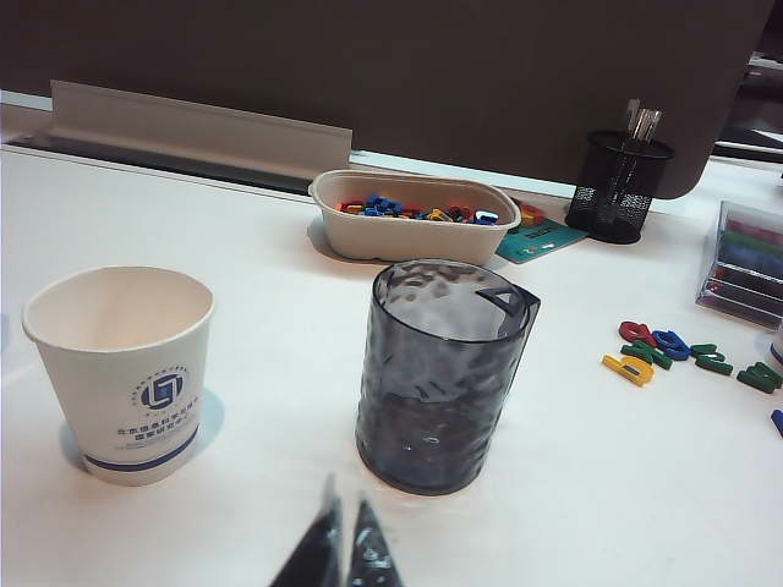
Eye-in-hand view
Q: Relative to the white paper cup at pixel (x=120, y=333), is the dark tumbler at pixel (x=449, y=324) on the left or the right in the image?
A: right
Q: Would the gripper, opening to 10 centimeters, be too small for the dark tumbler? (yes/no)
A: no
